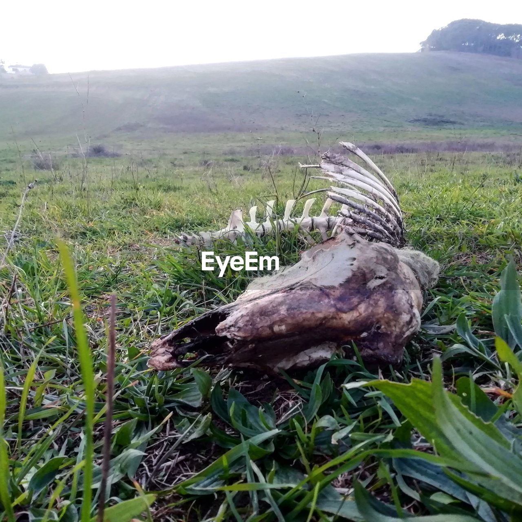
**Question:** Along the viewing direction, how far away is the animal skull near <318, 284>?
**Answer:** Somewhere near 40.5 centimeters.

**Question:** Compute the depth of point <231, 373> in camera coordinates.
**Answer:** Looks like 42.4 centimeters.

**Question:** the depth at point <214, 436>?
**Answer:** 36.8 centimeters.

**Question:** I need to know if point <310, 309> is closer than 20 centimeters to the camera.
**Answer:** No.

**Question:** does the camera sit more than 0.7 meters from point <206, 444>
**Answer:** No.

